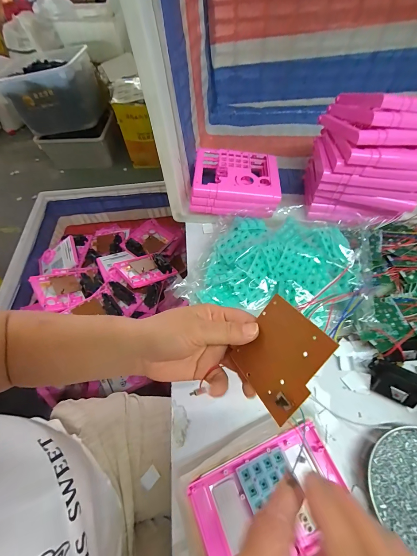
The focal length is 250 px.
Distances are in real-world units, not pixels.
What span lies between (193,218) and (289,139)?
349 millimetres

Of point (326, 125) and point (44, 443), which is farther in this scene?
point (326, 125)

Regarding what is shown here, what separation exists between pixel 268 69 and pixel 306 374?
0.75m

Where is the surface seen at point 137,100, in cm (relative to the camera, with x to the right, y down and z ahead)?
(-37.2, -93.0, 132.9)

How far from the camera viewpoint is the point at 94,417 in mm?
427

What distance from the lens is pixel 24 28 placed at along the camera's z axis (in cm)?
144.3

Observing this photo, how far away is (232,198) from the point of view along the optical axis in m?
0.47

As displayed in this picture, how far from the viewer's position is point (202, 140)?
2.154 ft

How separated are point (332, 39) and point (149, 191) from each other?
2.288 feet

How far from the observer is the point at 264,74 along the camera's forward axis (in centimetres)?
64.5

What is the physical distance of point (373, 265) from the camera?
1.369 feet

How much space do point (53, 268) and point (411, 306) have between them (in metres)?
0.94

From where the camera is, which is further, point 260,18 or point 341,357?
point 260,18

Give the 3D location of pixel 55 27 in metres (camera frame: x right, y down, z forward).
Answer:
(-0.893, -1.468, 1.487)

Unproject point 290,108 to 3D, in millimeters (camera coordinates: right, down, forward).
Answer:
(224, -463, 694)

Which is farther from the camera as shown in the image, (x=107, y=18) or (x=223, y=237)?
(x=107, y=18)

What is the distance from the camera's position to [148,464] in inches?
15.18

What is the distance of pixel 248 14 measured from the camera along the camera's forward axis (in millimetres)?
550

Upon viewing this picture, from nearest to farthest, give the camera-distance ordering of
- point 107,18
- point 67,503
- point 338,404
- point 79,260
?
point 67,503, point 338,404, point 79,260, point 107,18

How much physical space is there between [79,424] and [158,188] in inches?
32.55

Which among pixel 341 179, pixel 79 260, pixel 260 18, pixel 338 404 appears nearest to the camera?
pixel 338 404

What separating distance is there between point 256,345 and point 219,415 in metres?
0.19

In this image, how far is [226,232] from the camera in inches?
17.89
